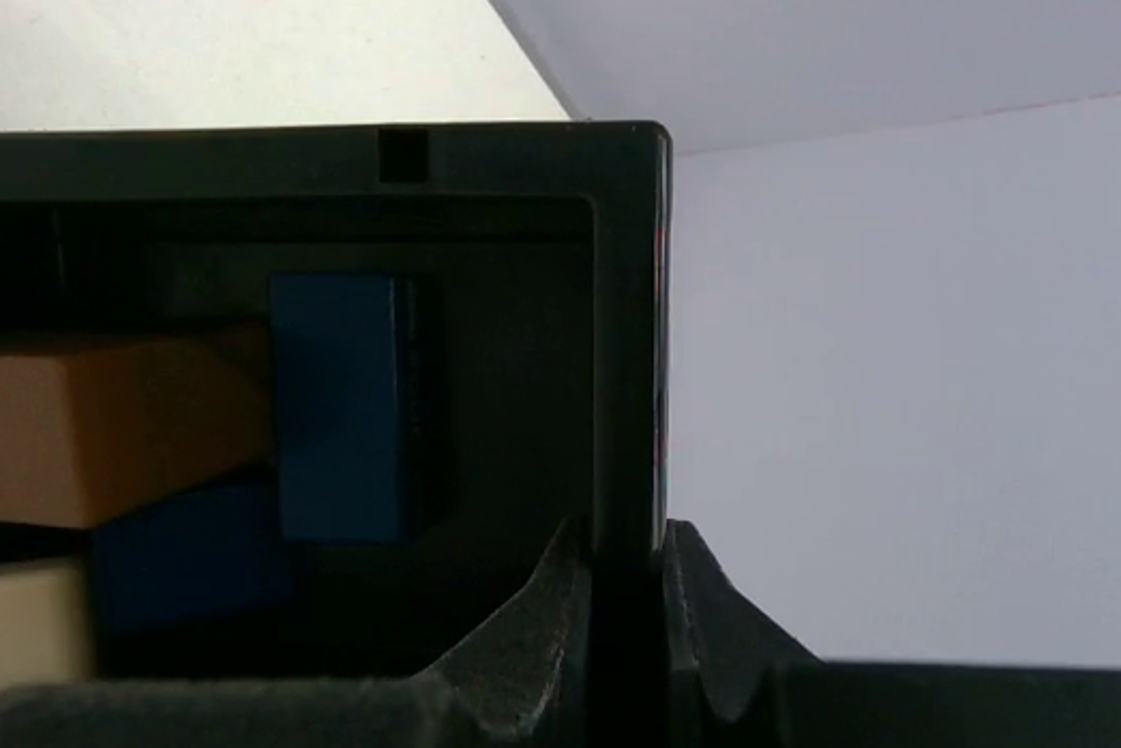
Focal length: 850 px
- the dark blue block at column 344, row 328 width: 2.5 centimetres
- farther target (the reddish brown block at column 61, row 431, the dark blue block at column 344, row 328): the dark blue block
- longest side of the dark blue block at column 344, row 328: 4.8 centimetres
